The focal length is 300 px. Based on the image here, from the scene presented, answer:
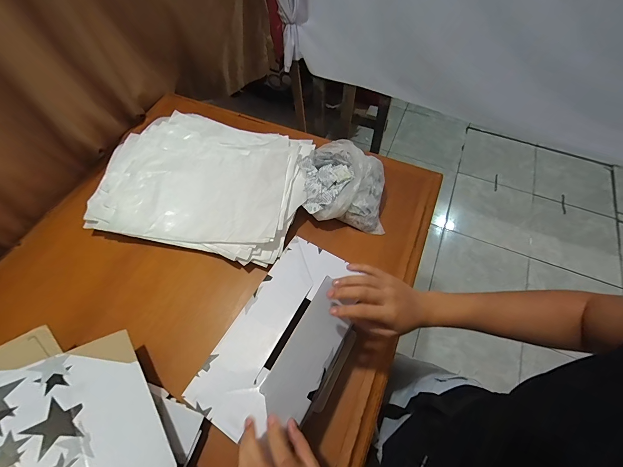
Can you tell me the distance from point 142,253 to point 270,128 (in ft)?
1.444

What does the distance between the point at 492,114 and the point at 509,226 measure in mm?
824

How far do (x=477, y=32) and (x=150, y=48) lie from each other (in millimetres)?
750

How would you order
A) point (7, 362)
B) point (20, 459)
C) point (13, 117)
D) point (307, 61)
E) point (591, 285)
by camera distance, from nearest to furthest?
point (20, 459) → point (7, 362) → point (13, 117) → point (307, 61) → point (591, 285)

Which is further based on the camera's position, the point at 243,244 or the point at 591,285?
the point at 591,285

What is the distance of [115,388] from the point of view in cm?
40.9

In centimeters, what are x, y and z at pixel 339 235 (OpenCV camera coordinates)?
(5.8, 0.5, 63.1)

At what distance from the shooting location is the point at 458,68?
74.0 cm

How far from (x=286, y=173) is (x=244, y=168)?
103 millimetres

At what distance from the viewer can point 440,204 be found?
156.1 cm

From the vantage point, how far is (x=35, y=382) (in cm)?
38.9

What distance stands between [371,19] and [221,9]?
0.376 metres

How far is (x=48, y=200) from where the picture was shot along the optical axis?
2.178ft

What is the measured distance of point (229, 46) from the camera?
84.0 centimetres

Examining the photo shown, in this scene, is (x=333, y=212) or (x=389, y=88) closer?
(x=333, y=212)

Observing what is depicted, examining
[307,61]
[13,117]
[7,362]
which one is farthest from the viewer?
[307,61]

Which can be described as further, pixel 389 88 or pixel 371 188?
pixel 389 88

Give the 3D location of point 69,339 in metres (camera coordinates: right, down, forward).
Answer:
(-0.406, 0.179, 0.503)

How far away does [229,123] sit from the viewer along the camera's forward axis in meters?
0.777

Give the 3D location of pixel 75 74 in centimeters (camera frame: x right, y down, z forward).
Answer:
(-47.4, -31.9, 60.1)

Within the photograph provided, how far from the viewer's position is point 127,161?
655 mm

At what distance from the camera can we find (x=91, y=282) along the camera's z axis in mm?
563

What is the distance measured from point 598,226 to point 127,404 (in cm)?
189.1
